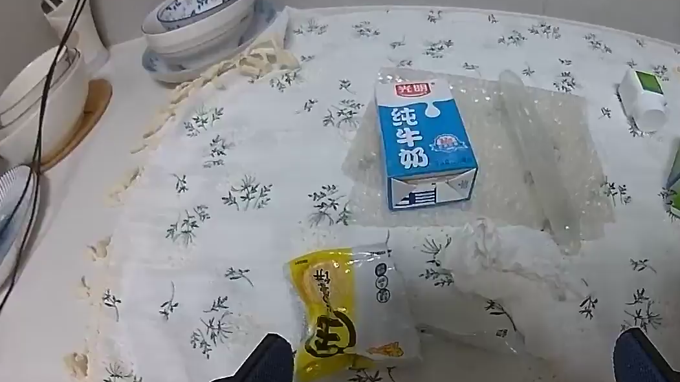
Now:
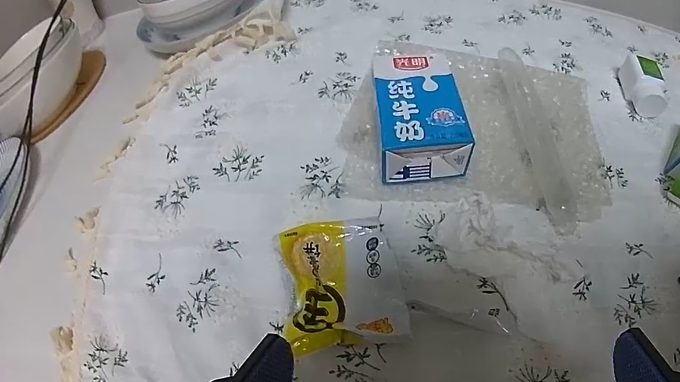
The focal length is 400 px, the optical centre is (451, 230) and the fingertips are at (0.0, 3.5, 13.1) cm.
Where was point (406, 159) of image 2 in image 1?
[411, 185]
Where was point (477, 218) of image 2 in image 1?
[483, 241]
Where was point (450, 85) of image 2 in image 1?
[452, 110]
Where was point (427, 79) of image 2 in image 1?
[429, 105]
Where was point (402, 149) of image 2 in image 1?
[407, 176]
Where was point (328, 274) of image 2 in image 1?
[339, 300]
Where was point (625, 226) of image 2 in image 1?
[630, 242]
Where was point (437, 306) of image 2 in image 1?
[445, 329]
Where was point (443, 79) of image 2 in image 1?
[445, 104]
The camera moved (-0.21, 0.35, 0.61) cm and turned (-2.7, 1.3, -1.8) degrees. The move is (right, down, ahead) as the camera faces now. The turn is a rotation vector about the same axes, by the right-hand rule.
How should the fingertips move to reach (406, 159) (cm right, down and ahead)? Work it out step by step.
Same point in image 1: (411, 185)
Lens distortion: small
Without the rotation = (411, 185) rotated by (2.7, -1.3, 1.8) degrees = (403, 164)
Parallax in y = 164 - 159 = 5 px, too small to triangulate
Depth ≈ 28.0 cm
Right of the camera = (x - centre x) * depth / focal length = (406 - 451) * 28.0 / 400 = -3.1 cm
Down from the camera = (y - centre y) * depth / focal length = (159 - 230) * 28.0 / 400 = -5.0 cm
Offset = (right, down, depth) - fingertips = (-3.1, -5.0, 28.0) - (0.0, 3.5, 13.1) = (-3.1, -8.5, 14.9) cm
Would the fingertips close on that exact spot? no
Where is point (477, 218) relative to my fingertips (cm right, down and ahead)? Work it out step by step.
Same point in image 1: (483, 241)
Lens distortion: small
Without the rotation = (483, 241) rotated by (2.7, -1.3, 1.8) degrees = (474, 223)
Parallax in y = 223 - 218 = 5 px, too small to triangulate
Depth ≈ 30.1 cm
Right of the camera = (x - centre x) * depth / focal length = (477 - 451) * 30.1 / 400 = 2.0 cm
Down from the camera = (y - centre y) * depth / focal length = (218 - 230) * 30.1 / 400 = -0.9 cm
Offset = (right, down, depth) - fingertips = (2.0, -0.9, 30.1) - (0.0, 3.5, 13.1) = (2.0, -4.4, 17.0) cm
Would the fingertips close on that exact spot? no
